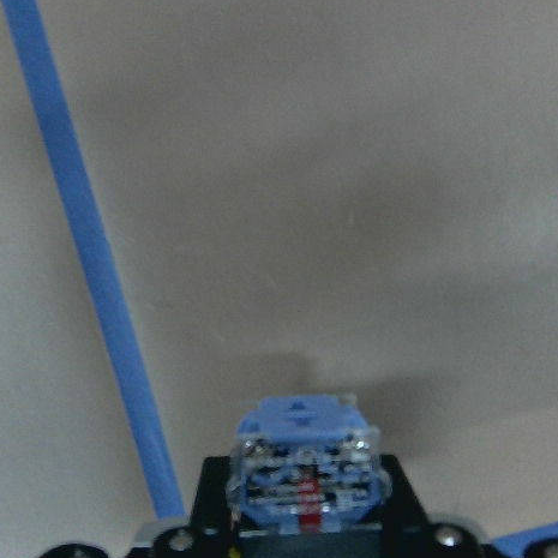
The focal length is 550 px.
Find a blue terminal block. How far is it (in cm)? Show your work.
Position in the image: (305, 472)
Endpoints: (230, 468), (379, 460)
Apparent size = √((379 - 230)² + (468 - 460)²) = 149 px
Actual size ≈ 3.7 cm
Distance = focal length · actual size / apparent size = 550 · 3.7 / 149 = 13.7 cm
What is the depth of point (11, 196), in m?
0.17
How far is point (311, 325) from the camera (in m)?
0.18
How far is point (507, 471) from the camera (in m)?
0.19
